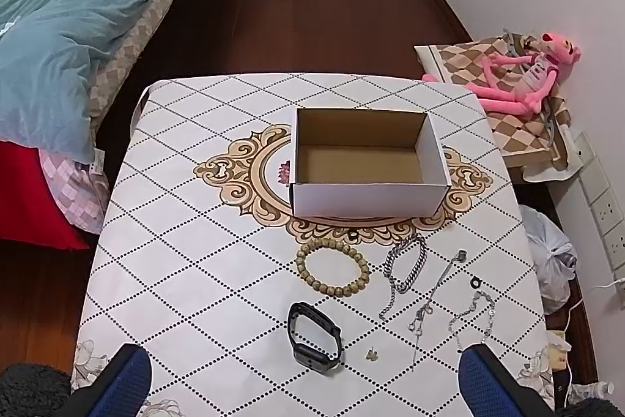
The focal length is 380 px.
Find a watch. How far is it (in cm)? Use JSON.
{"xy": [315, 339], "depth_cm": 39.4}
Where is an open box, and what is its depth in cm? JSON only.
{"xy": [367, 189], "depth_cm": 40.9}
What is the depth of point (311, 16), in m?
1.491
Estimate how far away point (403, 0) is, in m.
1.611
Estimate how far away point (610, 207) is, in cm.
66.8
